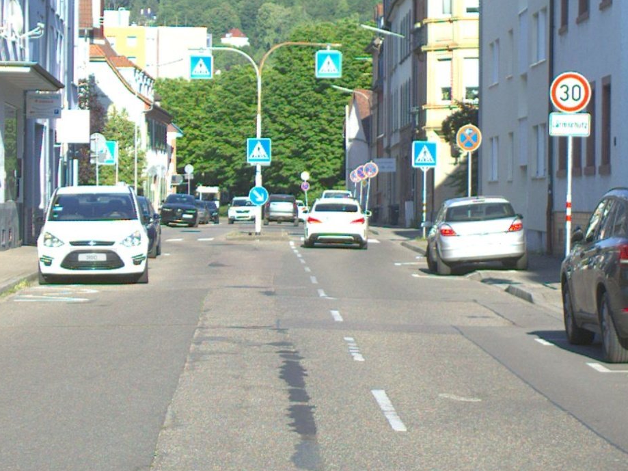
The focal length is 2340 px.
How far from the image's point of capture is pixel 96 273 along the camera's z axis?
38.1 meters

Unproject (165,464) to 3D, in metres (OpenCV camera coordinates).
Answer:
(-0.84, 1.29, 13.30)

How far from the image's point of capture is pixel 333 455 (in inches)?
551

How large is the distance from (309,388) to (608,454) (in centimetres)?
442

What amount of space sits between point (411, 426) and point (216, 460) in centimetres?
235

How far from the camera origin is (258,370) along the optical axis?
20025 mm

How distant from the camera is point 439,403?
1754cm

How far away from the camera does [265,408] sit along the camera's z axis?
16908 mm

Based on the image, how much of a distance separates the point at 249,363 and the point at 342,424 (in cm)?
487

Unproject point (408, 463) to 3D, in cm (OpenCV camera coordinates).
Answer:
(54, 131, 1360)

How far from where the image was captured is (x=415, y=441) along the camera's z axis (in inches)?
586

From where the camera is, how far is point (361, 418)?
639 inches

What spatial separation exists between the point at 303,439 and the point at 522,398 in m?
3.54

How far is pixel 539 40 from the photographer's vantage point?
61.7 metres

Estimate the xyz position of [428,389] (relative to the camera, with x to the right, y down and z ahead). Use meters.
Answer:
(0.92, 1.22, 18.84)

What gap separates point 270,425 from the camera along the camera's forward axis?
1562cm
